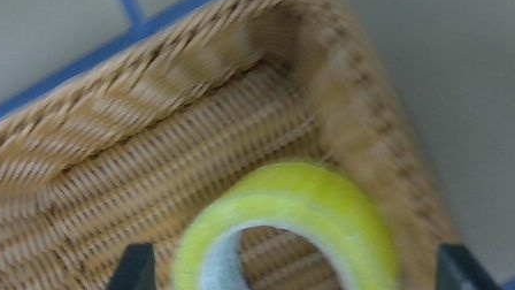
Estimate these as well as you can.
Left/right offset of the tape at <300, 198> with respect to the end effector? Tell me briefly.
Answer: Something like 1.0 centimeters to the right.
Determine if the end effector, advanced 6 centimeters along its pointing direction, would still be short of the tape at <300, 198>.
Answer: Yes.
